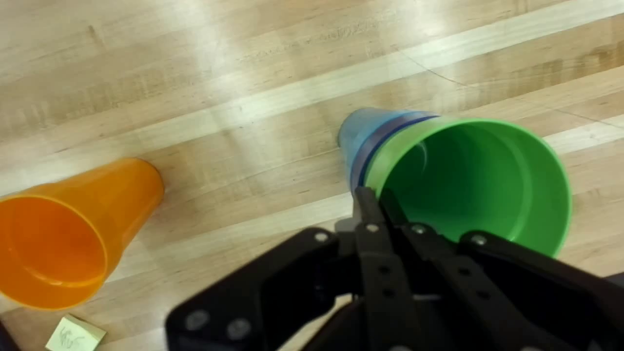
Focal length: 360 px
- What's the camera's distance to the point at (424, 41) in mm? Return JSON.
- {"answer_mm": 360}
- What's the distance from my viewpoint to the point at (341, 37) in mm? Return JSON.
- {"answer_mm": 355}
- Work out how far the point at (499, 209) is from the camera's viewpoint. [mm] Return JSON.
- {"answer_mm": 205}
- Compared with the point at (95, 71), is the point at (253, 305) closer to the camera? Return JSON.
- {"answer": true}
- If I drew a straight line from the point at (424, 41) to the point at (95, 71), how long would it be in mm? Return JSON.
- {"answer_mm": 329}
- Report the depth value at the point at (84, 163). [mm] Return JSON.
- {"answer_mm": 380}
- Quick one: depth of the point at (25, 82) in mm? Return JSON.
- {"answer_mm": 354}
